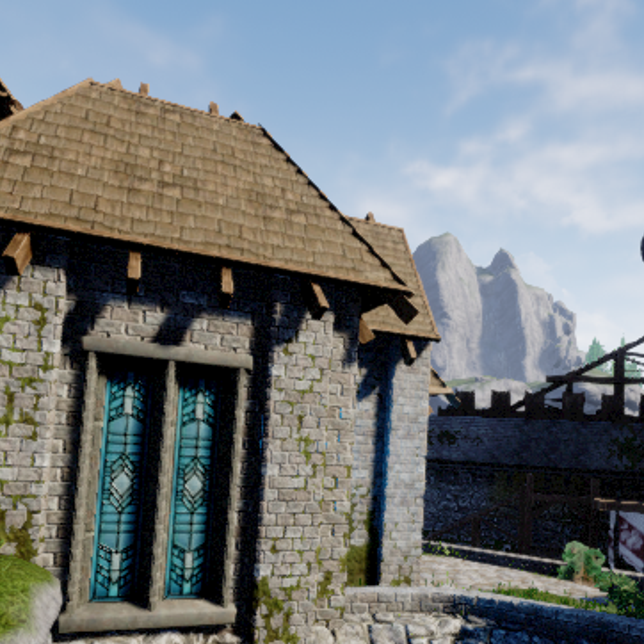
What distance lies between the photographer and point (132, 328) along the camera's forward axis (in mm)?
8170

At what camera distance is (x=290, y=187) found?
33.4 feet

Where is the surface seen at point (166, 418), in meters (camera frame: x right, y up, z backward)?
(-2.20, -1.40, -7.97)

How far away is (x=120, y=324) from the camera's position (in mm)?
8127

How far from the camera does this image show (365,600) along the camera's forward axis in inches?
394

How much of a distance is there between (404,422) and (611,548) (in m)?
18.2

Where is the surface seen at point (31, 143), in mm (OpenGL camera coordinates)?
(-4083, 2422, -8634)

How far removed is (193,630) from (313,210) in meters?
6.86

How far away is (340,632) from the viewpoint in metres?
8.30

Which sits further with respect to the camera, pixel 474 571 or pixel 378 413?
pixel 474 571

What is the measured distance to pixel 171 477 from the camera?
26.3ft

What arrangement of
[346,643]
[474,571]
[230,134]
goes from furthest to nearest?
[474,571]
[230,134]
[346,643]

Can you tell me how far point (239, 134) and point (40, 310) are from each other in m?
4.95

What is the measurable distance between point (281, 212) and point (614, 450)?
1066 inches

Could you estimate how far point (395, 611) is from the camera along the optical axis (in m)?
10.1

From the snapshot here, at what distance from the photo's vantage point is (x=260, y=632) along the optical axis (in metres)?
7.74

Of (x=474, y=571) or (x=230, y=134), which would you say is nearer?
(x=230, y=134)

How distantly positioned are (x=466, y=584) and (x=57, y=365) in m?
11.4

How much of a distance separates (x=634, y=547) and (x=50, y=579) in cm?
2602

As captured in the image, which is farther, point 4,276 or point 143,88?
point 143,88

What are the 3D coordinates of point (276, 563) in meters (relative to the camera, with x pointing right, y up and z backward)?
(-0.68, -3.60, -8.02)

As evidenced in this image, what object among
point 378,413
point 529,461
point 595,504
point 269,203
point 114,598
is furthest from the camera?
point 529,461

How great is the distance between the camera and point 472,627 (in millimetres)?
9861
